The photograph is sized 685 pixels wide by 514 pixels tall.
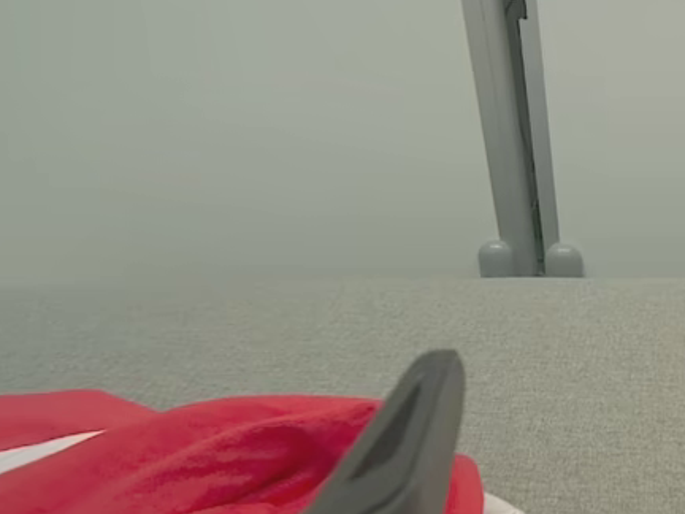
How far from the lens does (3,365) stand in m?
0.53

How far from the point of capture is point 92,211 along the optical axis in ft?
3.39

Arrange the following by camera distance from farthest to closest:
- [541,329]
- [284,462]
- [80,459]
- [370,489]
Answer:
[541,329] → [80,459] → [284,462] → [370,489]

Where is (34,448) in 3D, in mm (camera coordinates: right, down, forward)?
(-120, 78, 366)

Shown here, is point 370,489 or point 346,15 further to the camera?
point 346,15

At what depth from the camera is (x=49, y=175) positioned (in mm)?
1030

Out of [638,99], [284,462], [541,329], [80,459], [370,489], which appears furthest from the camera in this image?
[638,99]

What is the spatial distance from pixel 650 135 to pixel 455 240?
0.25 m

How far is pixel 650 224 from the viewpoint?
0.76m

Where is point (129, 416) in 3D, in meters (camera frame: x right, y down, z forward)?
(-0.091, 0.071, 0.391)

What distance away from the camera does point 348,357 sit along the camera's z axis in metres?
0.45

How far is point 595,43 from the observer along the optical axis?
0.70 meters

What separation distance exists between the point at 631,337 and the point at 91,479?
0.26m

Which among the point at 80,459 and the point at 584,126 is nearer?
the point at 80,459

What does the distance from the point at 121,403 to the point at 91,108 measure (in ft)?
2.03

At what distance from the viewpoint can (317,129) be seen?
2.859 ft

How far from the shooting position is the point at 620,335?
406 mm

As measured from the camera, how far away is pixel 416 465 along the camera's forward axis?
0.278ft

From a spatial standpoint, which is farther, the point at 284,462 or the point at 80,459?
the point at 80,459

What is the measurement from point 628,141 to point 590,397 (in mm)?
446

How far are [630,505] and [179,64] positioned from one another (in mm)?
722

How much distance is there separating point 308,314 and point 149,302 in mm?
123

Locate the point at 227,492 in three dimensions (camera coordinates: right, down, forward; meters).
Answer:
(-0.036, 0.075, 0.271)
